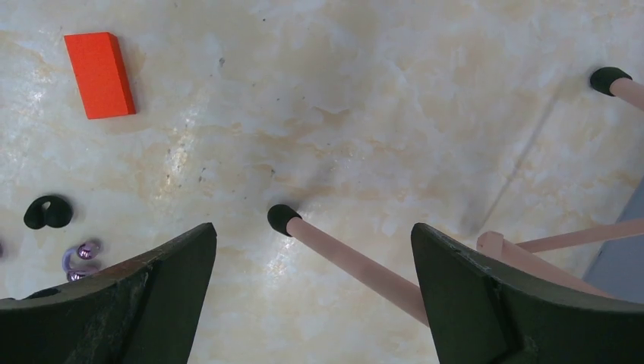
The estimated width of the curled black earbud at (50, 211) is 0.8 inches.
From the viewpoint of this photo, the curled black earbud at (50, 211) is 8.6 inches away.
